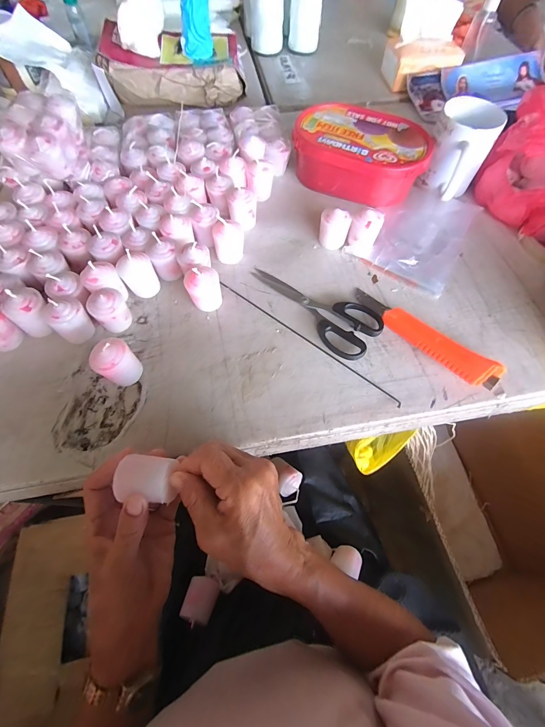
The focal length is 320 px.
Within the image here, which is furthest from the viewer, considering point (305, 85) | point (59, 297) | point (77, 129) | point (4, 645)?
point (4, 645)

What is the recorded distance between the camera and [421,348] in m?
0.358

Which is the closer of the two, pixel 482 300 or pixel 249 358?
pixel 249 358

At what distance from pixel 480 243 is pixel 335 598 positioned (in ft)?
1.512

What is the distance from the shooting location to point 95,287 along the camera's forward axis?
36.0cm

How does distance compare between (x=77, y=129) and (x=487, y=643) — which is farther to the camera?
(x=77, y=129)

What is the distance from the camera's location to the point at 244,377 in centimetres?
35.1

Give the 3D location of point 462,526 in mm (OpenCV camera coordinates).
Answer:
(437, 374, 735)

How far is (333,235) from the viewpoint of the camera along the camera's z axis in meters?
0.418

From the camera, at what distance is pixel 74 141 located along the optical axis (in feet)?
1.434

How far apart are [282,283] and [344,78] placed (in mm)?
562

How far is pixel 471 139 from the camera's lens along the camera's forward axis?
408 millimetres

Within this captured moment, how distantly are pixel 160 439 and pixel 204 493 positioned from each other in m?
0.103

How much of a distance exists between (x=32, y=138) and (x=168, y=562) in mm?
512

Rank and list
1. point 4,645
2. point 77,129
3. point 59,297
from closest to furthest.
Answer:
point 59,297, point 77,129, point 4,645

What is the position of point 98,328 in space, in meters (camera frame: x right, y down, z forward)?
(-0.207, -0.042, 0.381)

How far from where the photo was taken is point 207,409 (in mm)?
339

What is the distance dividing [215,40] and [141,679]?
892 mm

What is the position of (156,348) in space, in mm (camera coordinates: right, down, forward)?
(-134, -17, 369)

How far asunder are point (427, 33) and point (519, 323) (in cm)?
60.5

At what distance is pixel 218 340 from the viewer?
14.64 inches

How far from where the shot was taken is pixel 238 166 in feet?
1.464
